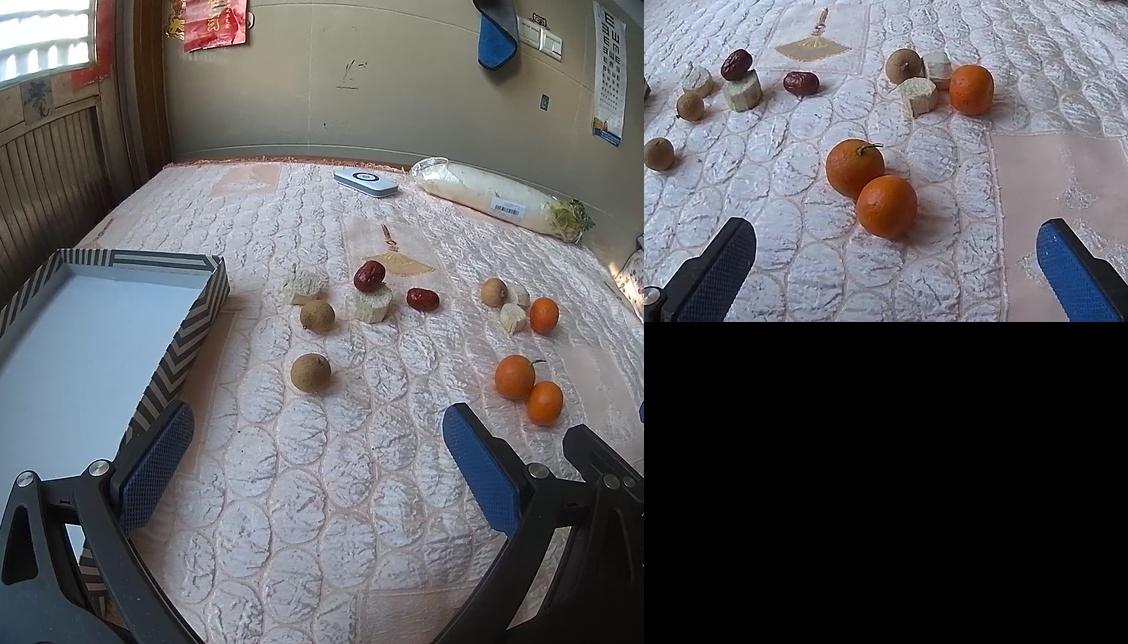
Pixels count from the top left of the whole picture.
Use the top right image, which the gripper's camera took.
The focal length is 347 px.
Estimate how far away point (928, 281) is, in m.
0.16
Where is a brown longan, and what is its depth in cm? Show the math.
Position in the image: (904, 64)
Edges: (886, 71), (922, 59)
Apparent size = sqrt((922 - 886)^2 + (71 - 59)^2) = 38 px
Real size: about 2.9 cm
Depth = focal length * real size / apparent size = 347 * 2.9 / 38 = 26.5 cm
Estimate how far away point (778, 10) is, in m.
0.38
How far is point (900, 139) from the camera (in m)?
0.23
